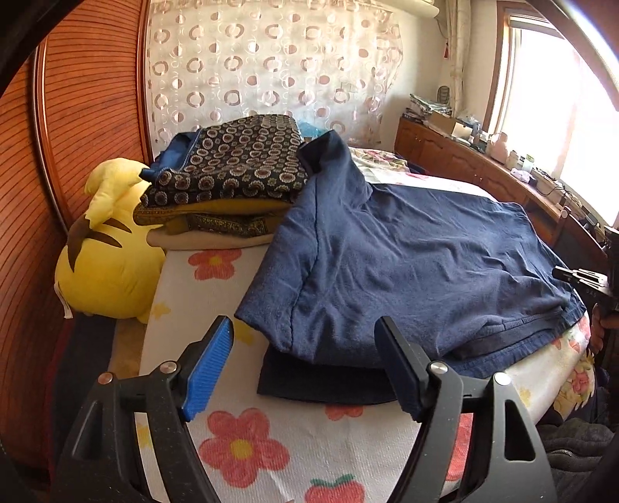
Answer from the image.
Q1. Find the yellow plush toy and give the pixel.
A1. (104, 263)

